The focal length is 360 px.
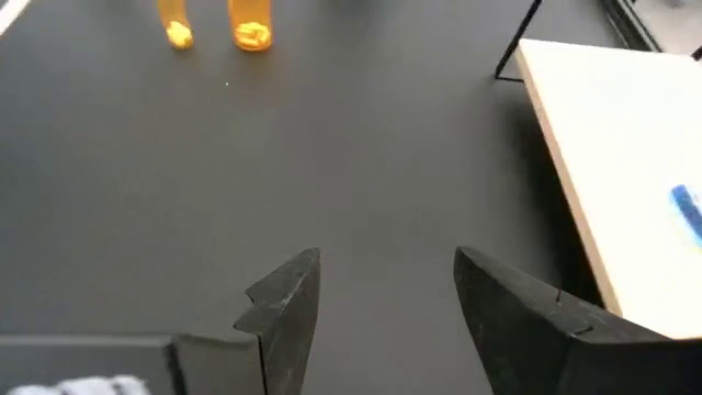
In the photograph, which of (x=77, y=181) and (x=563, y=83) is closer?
(x=77, y=181)

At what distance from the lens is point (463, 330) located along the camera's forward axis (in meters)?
0.246

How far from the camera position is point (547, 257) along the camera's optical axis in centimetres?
28.4

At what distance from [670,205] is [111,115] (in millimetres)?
450

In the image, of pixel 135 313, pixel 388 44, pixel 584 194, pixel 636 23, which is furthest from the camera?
pixel 636 23

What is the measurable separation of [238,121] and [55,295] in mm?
183

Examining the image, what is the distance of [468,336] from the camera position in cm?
24.5

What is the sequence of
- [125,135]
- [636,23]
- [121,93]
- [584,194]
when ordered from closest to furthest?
[584,194], [125,135], [121,93], [636,23]

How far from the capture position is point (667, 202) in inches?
10.26

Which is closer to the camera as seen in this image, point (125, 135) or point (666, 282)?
point (666, 282)

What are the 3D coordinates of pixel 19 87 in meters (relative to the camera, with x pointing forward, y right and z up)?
(0.306, -0.290, 0.098)

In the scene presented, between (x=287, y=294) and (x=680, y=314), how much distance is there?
270 mm

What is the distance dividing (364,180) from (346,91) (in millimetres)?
104

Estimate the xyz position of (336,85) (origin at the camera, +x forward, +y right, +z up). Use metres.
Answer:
(0.352, -0.017, 0.114)

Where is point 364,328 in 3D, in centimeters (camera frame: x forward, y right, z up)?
(23.9, 0.8, -8.7)

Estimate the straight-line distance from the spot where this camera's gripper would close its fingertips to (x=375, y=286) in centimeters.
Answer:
15.2

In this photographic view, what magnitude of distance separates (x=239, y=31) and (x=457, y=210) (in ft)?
0.883

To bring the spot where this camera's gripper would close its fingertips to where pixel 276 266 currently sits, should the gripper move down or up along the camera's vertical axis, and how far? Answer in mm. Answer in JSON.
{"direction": "down", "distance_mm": 29}

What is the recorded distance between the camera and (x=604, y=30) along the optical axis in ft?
1.521

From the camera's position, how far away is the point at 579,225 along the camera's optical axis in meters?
0.255

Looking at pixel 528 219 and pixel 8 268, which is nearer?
pixel 8 268

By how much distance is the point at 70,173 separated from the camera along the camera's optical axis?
271 mm

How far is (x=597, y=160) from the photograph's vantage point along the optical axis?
0.917 ft

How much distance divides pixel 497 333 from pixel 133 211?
0.268 m

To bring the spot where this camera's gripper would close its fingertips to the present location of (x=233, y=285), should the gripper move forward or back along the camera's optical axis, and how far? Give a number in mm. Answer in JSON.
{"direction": "forward", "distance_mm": 134}

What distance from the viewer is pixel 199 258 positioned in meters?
0.250

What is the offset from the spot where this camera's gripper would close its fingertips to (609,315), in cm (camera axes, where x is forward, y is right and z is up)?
(-4.5, 3.6, -0.3)
